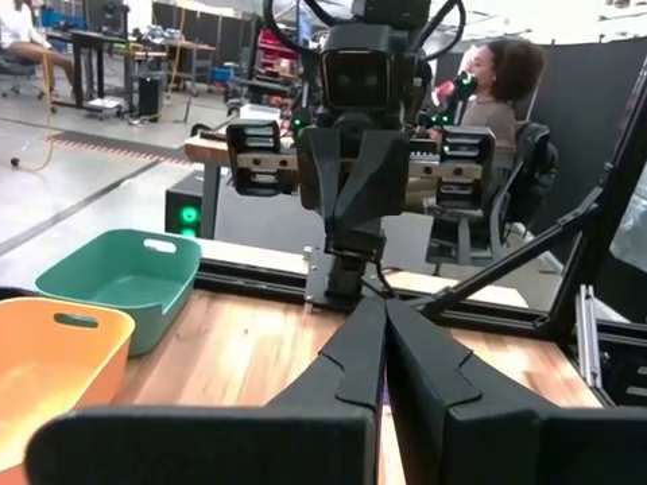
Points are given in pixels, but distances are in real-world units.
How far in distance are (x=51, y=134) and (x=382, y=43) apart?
16.267 ft

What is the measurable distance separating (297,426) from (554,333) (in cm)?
76.2

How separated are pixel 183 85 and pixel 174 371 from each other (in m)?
5.539

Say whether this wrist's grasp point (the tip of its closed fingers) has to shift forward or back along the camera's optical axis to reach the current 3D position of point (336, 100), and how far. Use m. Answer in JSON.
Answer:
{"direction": "forward", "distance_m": 0.190}

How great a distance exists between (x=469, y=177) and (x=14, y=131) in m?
5.030

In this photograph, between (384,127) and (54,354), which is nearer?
(384,127)

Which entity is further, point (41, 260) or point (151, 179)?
point (151, 179)

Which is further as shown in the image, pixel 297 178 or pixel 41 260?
pixel 41 260

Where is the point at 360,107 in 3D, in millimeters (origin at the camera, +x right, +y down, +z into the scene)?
(26, -93, 299)

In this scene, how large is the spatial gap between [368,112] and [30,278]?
91.54 inches

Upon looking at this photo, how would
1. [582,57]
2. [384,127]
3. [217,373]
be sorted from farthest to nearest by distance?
[582,57], [217,373], [384,127]

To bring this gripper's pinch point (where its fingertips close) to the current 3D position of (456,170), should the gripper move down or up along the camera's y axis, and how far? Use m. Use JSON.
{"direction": "up", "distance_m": 0.069}

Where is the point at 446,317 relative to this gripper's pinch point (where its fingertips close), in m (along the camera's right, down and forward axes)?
(0.182, 0.100, 0.580)

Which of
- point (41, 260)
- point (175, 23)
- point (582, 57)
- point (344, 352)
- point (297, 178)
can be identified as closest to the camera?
point (344, 352)

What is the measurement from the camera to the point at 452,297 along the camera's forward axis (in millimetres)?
669

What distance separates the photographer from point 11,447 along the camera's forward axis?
0.389 m

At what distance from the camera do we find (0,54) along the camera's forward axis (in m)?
4.954

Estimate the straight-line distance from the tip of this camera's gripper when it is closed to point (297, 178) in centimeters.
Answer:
22.8

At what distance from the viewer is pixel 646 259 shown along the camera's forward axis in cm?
226.8

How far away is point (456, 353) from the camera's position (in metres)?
0.073

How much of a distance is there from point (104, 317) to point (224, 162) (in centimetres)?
121.1

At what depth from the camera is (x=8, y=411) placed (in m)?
0.421

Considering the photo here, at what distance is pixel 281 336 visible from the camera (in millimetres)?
605

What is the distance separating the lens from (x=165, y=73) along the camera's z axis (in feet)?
17.106

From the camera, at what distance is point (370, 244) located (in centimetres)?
64.5

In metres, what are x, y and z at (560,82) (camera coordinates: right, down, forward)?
(1.952, -1.318, 3.478)

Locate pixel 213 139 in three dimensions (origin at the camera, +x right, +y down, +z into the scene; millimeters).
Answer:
(-421, -397, 1710)
